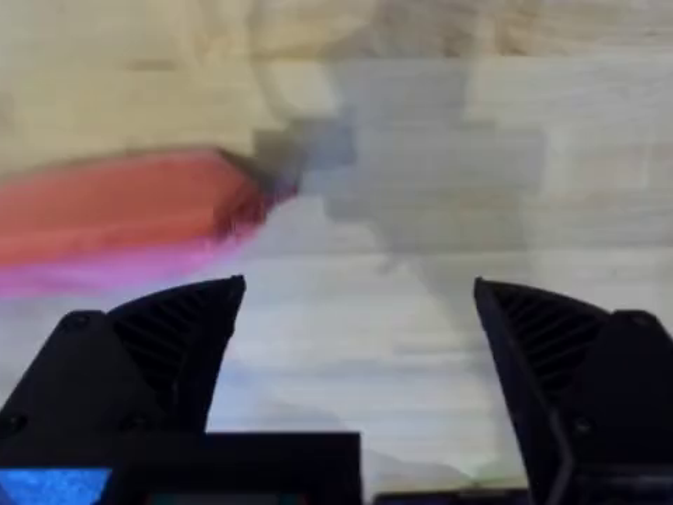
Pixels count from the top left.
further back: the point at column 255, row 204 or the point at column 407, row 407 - The point at column 407, row 407
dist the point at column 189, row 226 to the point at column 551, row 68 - 244 millimeters
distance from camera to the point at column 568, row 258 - 377 millimeters
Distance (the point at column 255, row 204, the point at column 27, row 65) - 166 millimeters
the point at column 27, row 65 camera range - 323 millimeters
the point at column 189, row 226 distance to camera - 287 millimeters
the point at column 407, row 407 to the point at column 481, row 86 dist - 265 millimeters
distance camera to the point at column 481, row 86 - 326 millimeters
